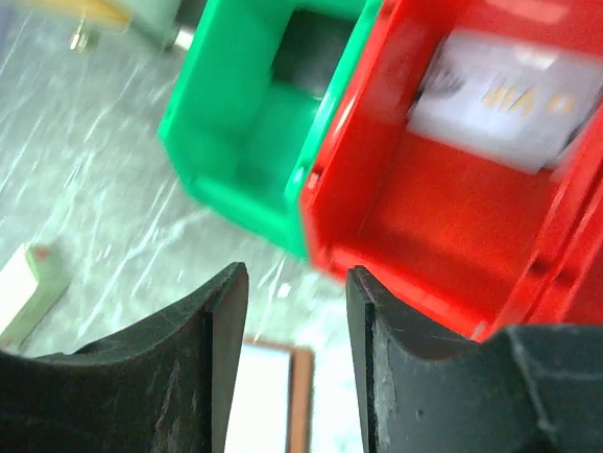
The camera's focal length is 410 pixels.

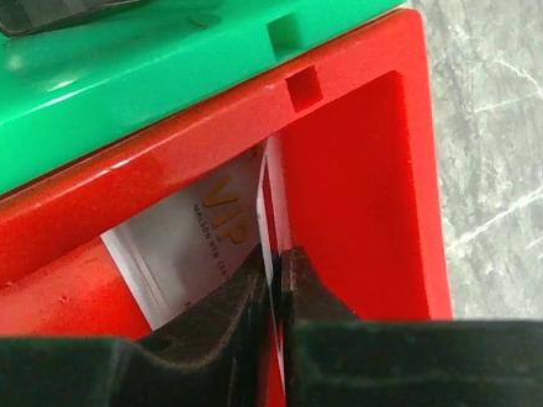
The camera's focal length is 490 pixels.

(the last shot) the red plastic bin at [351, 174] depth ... 0.14 metres.
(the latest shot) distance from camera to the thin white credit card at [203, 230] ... 0.16 metres.
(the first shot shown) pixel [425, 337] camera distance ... 0.08 metres.
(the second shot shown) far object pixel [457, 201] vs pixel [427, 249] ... Pixel [457, 201].
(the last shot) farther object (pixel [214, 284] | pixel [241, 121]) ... Pixel [214, 284].
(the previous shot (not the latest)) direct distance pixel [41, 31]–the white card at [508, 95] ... 0.54 metres.
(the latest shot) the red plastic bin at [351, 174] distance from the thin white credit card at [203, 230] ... 0.05 metres.
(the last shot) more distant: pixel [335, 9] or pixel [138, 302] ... Pixel [138, 302].
